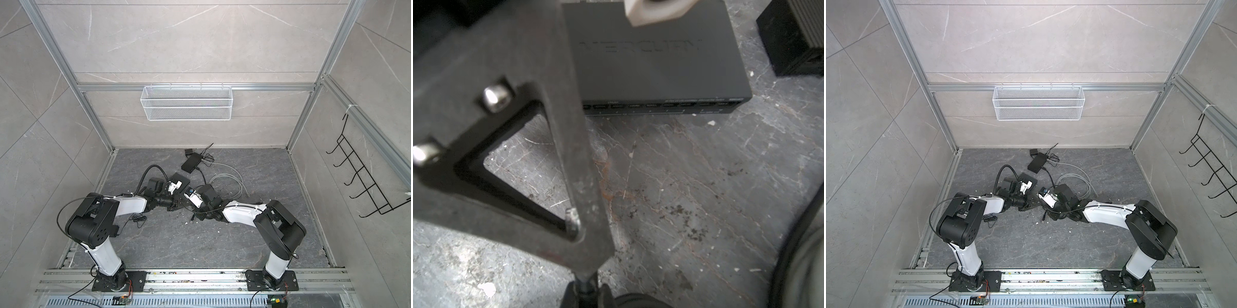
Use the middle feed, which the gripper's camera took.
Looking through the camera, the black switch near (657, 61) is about 16.5 cm away.
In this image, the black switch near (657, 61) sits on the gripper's right.
